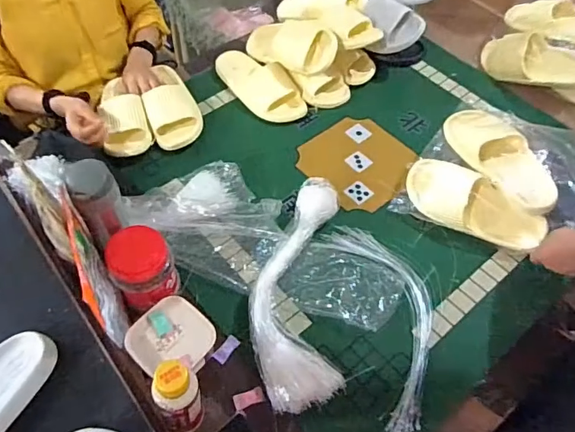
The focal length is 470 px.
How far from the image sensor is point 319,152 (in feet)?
3.22

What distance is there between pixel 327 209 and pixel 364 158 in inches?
7.64

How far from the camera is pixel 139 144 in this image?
94.1 centimetres

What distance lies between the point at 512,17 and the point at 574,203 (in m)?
0.55

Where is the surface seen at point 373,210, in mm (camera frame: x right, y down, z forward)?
(163, -11, 892)

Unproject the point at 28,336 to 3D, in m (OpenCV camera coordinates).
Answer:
(-0.326, 0.151, 0.576)

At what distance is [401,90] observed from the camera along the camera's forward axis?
108.3cm

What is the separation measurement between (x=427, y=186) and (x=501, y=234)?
0.15 m

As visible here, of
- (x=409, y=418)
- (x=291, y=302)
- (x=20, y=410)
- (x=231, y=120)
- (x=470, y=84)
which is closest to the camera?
(x=20, y=410)

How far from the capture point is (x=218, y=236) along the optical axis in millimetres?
845

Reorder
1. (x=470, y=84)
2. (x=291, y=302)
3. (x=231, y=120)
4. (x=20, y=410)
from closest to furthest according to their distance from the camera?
(x=20, y=410) → (x=291, y=302) → (x=231, y=120) → (x=470, y=84)

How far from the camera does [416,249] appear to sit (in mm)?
843

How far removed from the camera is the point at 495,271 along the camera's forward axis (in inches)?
32.36

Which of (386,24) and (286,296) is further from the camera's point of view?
(386,24)

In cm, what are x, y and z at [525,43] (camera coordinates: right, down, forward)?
(53.4, -38.6, 107.3)

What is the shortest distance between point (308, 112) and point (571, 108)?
0.59m

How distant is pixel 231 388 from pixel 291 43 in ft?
2.43

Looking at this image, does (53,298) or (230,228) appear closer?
(53,298)

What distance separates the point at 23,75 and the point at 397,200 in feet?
2.79

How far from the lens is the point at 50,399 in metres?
0.57

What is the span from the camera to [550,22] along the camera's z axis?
1.08 meters

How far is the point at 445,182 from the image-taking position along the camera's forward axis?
85.5cm

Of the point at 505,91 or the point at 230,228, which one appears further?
the point at 505,91
